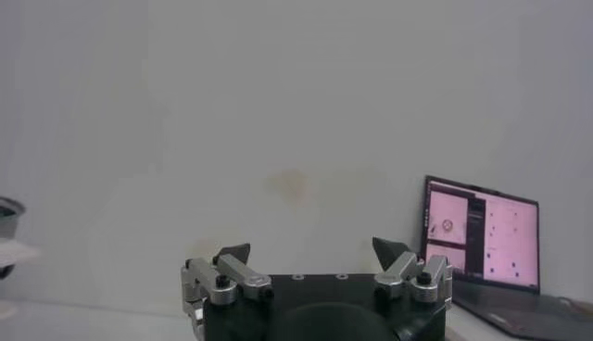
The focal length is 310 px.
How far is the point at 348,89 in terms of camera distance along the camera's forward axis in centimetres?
74.4

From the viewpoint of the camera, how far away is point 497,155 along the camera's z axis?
0.846 meters

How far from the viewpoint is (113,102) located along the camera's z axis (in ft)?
2.101

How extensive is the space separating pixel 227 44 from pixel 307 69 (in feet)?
0.623

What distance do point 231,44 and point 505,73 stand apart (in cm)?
76.0

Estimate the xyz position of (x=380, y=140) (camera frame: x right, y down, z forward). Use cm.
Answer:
(20.3, -8.9, 76.0)

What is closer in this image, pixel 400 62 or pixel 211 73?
pixel 211 73

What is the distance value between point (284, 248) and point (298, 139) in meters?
0.254

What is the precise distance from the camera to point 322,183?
0.723m

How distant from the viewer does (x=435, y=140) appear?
31.43 inches

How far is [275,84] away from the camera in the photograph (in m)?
0.706

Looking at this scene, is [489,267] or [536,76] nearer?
[489,267]

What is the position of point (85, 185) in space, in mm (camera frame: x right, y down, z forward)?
(-438, 20, 622)

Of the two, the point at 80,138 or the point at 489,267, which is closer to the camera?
the point at 80,138

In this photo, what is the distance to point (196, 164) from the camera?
66.4 cm

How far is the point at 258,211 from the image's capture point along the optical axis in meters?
0.689

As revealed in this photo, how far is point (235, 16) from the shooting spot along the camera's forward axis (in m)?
0.692

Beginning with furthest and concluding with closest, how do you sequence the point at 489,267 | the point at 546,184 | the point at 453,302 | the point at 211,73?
1. the point at 546,184
2. the point at 489,267
3. the point at 211,73
4. the point at 453,302

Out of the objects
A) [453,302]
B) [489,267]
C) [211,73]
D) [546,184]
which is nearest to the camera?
[453,302]

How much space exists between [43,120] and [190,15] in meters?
0.380

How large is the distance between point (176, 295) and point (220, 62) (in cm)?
51.6

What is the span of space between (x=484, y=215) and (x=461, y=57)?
0.429m

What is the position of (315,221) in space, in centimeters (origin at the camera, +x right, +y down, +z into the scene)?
(3.9, 10.7, 71.7)
